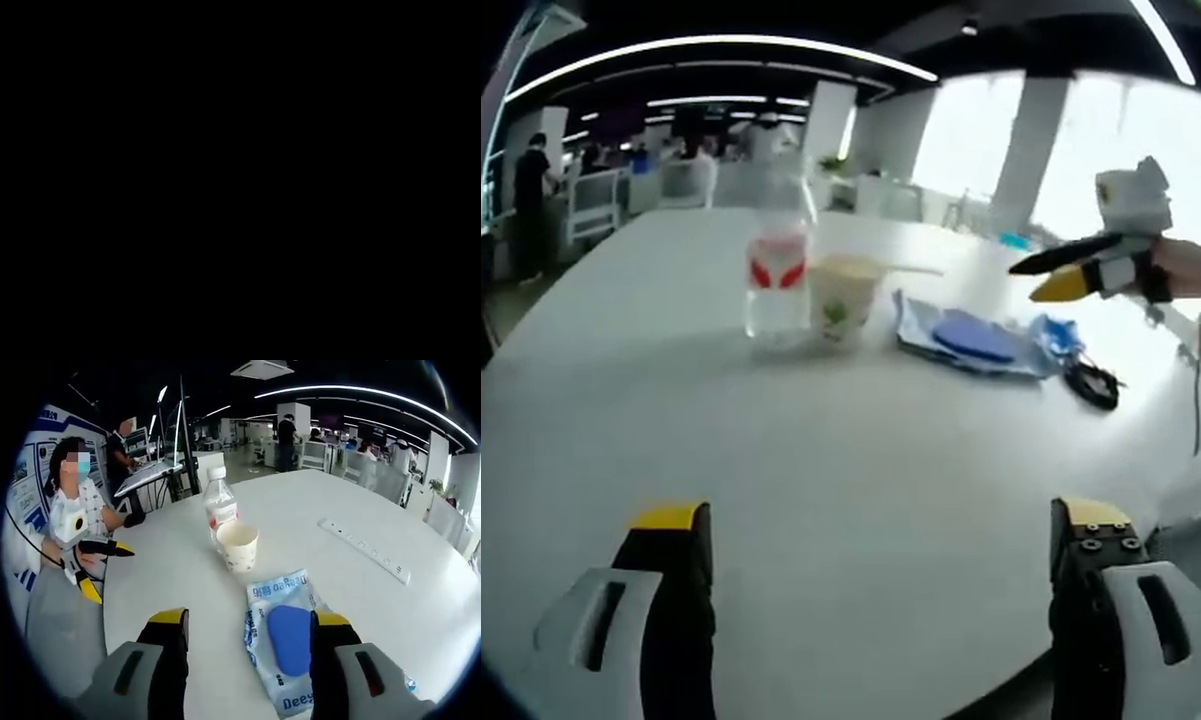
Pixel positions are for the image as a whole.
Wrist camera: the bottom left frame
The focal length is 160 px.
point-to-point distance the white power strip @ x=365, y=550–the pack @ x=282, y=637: 12 inches.
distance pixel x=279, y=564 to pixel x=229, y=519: 5 inches.
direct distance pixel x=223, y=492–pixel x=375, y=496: 31 inches.
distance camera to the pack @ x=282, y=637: 7 inches.
